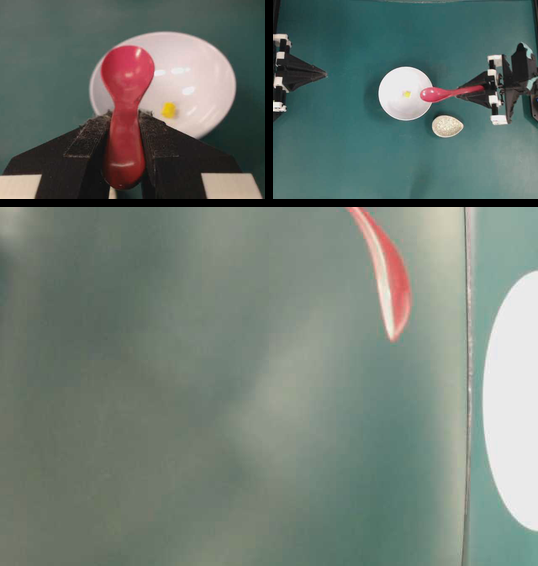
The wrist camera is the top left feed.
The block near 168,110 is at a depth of 34.9 centimetres.
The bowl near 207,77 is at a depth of 35.5 centimetres.
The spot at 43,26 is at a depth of 50.7 centimetres.
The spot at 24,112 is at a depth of 39.8 centimetres.
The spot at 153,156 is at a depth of 9.9 centimetres.
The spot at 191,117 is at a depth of 35.0 centimetres.
